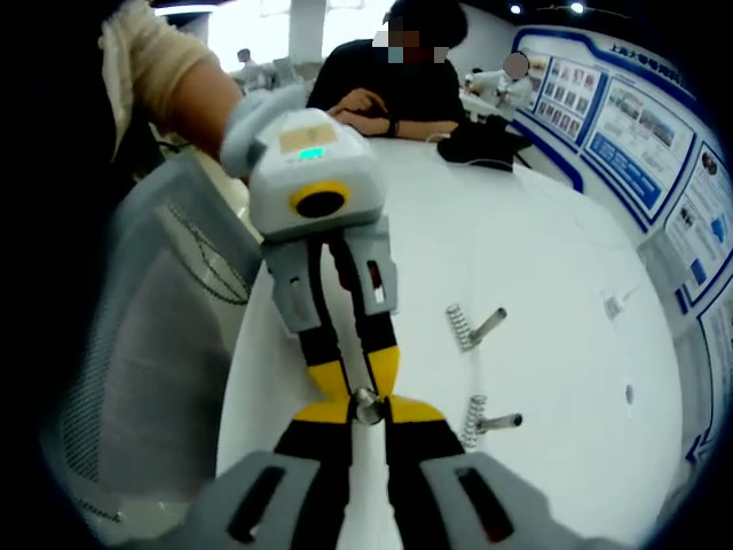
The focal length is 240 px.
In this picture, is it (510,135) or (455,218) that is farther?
(510,135)

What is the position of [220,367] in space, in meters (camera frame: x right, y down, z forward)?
(-0.187, 0.105, 0.245)

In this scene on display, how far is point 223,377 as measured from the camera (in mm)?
244

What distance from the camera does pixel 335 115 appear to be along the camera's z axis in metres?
0.496

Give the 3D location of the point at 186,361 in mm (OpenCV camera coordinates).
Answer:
(-188, 80, 184)

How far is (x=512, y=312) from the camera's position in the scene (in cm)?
26.7

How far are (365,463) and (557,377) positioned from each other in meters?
0.245

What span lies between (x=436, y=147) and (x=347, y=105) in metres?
0.253

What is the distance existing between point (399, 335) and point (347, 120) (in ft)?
1.650

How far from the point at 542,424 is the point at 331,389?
0.239 m

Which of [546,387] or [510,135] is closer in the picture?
[546,387]

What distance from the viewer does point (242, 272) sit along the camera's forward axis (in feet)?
0.873

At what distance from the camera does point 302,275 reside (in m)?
0.144

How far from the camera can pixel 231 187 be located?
62.15 inches

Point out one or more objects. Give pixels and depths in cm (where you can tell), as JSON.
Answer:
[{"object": "person", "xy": [418, 80], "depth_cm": 48.3}, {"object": "spring", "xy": [367, 403]}]

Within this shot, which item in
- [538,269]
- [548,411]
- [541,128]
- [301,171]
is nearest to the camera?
[301,171]

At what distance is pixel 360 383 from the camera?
0.205 metres

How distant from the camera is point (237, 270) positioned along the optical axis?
0.861 feet
